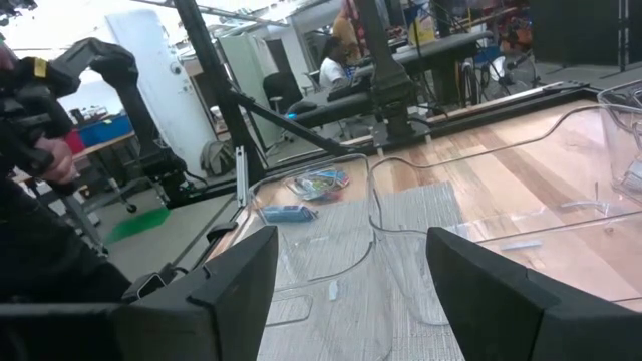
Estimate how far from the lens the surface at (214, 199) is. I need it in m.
The depth is 0.914 meters.

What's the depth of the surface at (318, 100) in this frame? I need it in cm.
I'd estimate 139.1 centimeters.

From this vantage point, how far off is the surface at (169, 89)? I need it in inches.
Approximately 159.4 inches.

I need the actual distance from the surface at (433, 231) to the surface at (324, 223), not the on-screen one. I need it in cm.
Around 44.0 centimeters.

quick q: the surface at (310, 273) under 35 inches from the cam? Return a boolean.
True

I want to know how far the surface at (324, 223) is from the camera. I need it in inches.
That's 21.2 inches.

